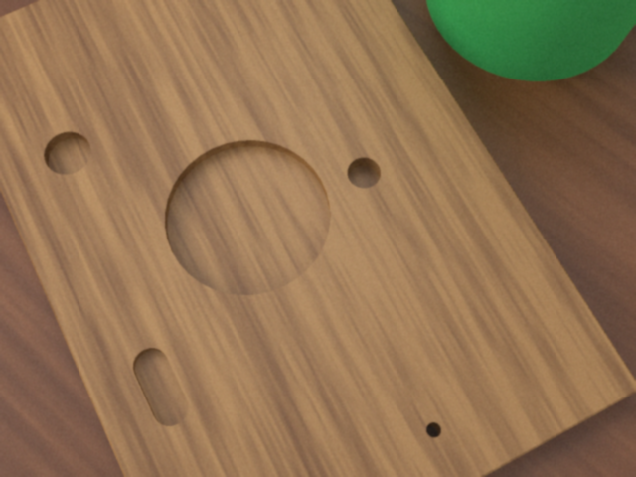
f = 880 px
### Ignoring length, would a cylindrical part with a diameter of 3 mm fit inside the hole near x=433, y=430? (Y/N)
Y

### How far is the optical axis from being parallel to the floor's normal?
19°

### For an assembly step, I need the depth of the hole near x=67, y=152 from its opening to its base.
5 mm

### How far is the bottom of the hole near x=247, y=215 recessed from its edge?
5 mm

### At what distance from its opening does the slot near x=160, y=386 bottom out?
3 mm

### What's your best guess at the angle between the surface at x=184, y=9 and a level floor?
0°

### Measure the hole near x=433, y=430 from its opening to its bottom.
9 mm

